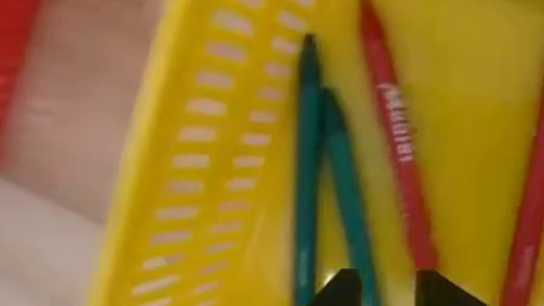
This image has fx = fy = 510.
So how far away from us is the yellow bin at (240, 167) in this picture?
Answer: 15.3 centimetres.
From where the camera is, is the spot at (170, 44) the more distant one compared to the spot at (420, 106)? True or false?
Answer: False.
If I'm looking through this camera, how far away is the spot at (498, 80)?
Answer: 13.8 centimetres.
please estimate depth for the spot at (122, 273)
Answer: 12.6 centimetres.
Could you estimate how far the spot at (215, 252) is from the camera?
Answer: 15.8 centimetres.
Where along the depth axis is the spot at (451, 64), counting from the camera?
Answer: 14.4 centimetres.
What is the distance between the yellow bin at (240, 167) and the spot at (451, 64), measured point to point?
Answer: 6.8 centimetres.
